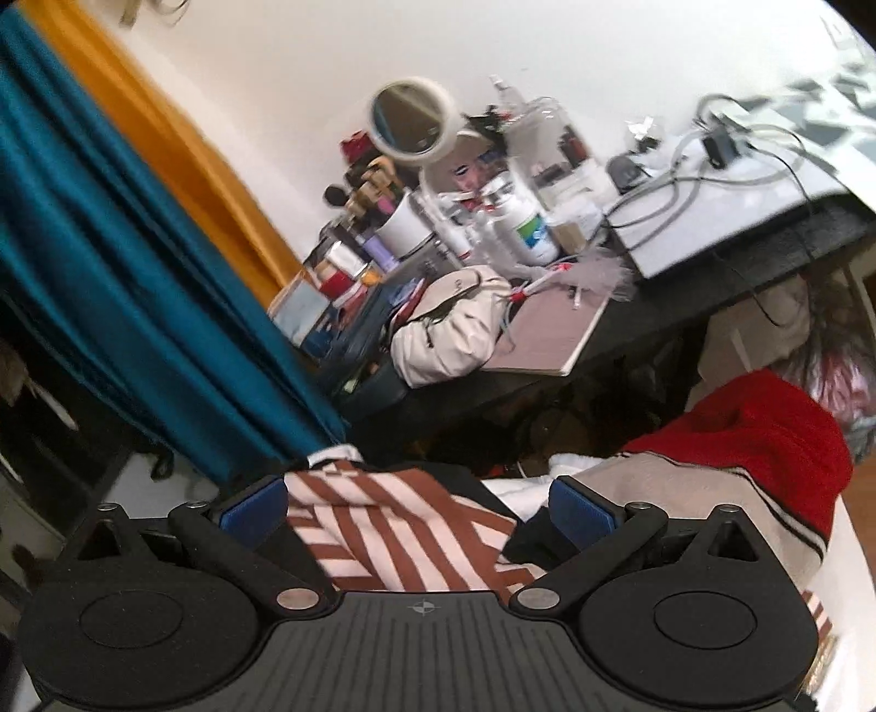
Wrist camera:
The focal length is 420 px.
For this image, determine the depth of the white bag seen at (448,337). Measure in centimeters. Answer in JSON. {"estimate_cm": 62.8}
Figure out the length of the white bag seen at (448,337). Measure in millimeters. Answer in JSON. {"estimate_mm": 255}
